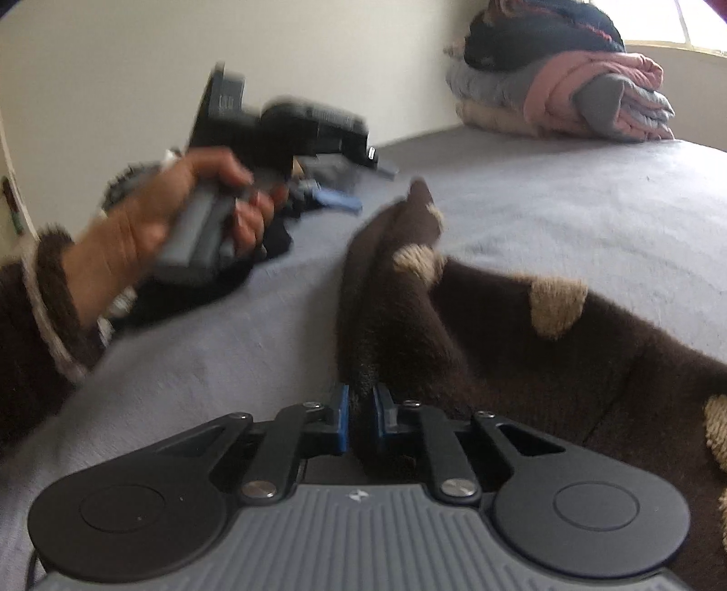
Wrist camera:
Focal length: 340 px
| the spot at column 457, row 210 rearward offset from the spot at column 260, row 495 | 342 mm |
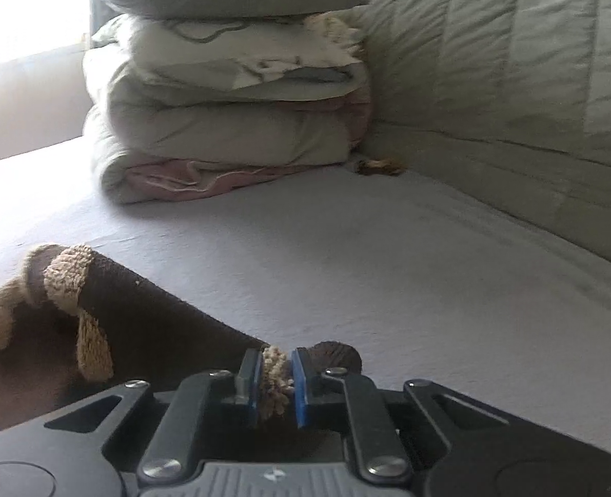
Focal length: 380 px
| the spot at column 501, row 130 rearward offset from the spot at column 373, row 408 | 422 mm |
